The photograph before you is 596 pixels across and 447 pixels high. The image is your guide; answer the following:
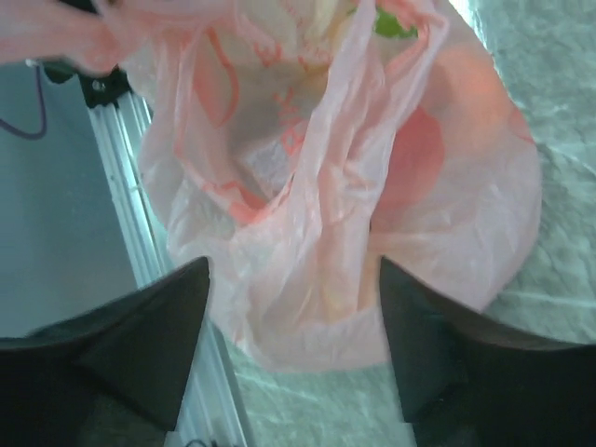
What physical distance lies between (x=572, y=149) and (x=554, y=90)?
0.134 feet

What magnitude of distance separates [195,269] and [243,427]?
31.3 centimetres

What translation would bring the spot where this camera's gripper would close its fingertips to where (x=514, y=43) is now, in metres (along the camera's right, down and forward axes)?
(0.149, -0.140, 0.099)

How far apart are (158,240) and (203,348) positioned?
127 mm

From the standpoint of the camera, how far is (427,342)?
0.089 meters

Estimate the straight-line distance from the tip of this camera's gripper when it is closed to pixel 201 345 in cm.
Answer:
28.6

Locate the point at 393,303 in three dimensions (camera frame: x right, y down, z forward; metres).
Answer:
(0.030, 0.028, 0.125)

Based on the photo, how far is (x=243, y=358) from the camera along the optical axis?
0.368m

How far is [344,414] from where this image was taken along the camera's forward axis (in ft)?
1.067

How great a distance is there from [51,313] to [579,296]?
600 millimetres

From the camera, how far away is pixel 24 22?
0.121m

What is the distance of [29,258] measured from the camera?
51.3 centimetres

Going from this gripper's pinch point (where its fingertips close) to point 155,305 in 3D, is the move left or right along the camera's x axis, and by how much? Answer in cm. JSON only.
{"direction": "left", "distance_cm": 3.5}

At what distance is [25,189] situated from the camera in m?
0.505

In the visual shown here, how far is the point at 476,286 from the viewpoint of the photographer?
187 mm

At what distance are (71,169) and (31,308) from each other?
226 millimetres

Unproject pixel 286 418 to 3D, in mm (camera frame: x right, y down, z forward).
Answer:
(-18, 191, 352)

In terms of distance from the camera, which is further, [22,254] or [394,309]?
[22,254]

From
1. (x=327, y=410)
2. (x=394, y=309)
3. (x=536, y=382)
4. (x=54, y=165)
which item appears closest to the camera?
(x=536, y=382)

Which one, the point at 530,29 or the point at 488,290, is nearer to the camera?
the point at 488,290

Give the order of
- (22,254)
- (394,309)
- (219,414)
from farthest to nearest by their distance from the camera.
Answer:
(22,254), (219,414), (394,309)

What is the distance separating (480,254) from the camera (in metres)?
0.192

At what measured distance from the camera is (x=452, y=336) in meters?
0.075

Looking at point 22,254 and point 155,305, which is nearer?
point 155,305

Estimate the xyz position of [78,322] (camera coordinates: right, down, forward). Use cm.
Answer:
(-5.2, 2.3, 8.4)

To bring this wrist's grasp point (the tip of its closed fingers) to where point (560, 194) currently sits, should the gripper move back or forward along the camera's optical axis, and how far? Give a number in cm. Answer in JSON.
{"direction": "forward", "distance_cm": 9.4}

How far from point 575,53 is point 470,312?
235 millimetres
